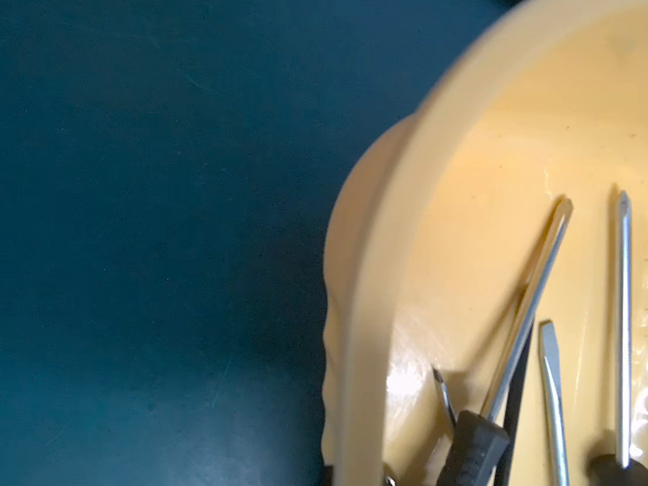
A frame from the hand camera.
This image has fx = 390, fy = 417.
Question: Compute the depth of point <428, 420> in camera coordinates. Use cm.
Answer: 12.3 centimeters

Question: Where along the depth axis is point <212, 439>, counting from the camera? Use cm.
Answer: 14.4 centimeters

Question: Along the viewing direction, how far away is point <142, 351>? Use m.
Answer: 0.139 meters

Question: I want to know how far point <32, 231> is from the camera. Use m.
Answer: 0.132 meters

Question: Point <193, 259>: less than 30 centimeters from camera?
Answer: yes

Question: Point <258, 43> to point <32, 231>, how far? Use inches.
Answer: 3.8 inches

